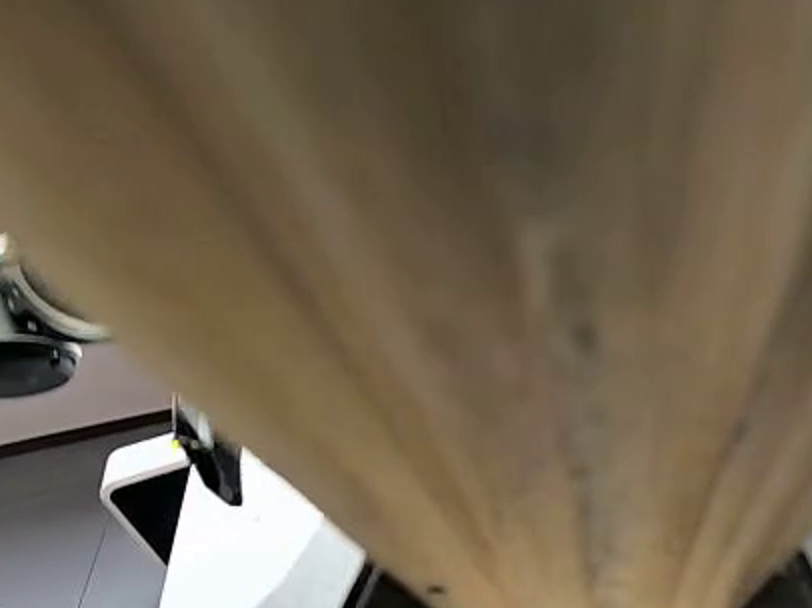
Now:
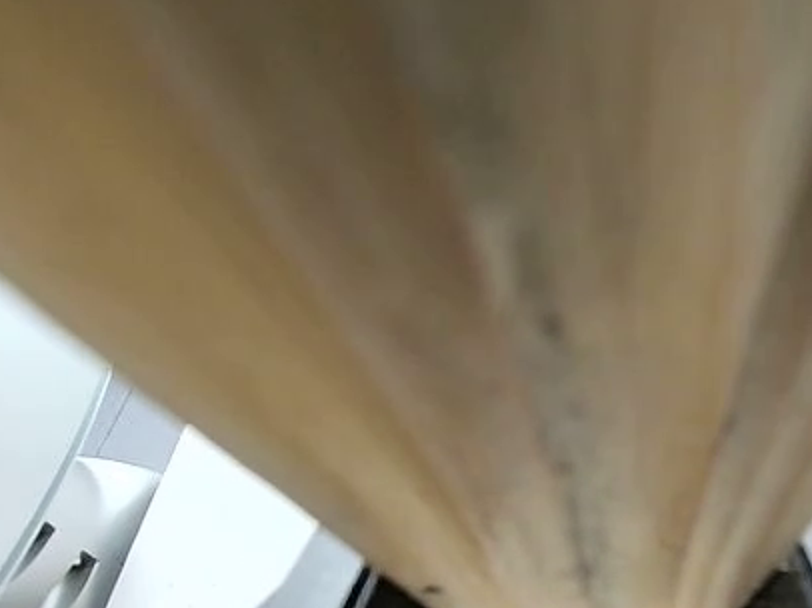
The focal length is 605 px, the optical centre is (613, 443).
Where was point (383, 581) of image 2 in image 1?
on the gripper
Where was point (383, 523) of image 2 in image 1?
on the gripper
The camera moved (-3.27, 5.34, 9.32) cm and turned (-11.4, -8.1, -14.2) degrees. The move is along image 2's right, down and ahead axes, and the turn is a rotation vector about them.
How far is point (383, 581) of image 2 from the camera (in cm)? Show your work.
In image 1: it moves with the camera, so can't triangulate
Depth ≈ 6.9 cm
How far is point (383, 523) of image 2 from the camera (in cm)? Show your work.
In image 1: it moves with the camera, so can't triangulate
Depth ≈ 5.6 cm
